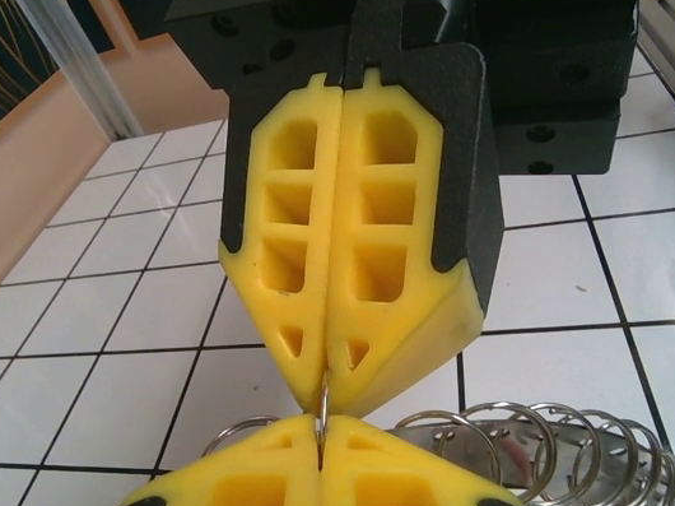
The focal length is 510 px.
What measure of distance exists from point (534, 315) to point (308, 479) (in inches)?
11.85

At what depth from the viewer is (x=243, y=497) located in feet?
0.237

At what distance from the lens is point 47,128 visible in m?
0.691

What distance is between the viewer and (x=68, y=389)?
0.403m

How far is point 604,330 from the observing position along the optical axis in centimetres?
31.7

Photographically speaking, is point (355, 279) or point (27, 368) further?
point (27, 368)

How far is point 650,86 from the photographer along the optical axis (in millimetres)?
487

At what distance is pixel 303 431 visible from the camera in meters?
0.084

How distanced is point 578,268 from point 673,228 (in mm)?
72

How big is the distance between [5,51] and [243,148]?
72.1 cm

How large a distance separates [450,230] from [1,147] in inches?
27.81

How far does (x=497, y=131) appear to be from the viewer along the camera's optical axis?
13.0cm

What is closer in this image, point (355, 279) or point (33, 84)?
point (355, 279)

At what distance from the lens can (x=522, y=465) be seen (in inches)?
9.25

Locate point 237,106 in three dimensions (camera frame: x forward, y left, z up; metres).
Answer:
(0.105, 0.021, 0.031)

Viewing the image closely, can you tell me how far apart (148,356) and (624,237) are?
37.4cm

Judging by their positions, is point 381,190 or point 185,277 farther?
point 185,277

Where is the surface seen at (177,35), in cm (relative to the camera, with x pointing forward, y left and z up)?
(11.9, 3.8, 5.2)

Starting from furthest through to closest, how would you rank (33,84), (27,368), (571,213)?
1. (33,84)
2. (27,368)
3. (571,213)

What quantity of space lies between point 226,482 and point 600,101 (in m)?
0.114

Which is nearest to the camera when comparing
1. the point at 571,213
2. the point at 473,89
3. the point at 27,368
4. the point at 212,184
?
the point at 473,89

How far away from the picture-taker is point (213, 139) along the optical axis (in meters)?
0.662

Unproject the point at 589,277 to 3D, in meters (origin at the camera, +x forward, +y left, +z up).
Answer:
(0.348, -0.171, -0.017)
